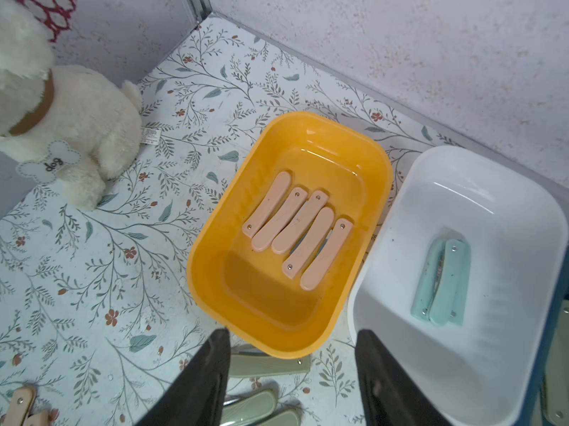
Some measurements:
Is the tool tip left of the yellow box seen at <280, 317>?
No.

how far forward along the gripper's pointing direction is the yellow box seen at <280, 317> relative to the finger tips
5.6 in.

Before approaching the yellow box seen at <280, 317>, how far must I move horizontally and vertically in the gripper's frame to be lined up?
Left: 0.7 in, down: 6.0 in.

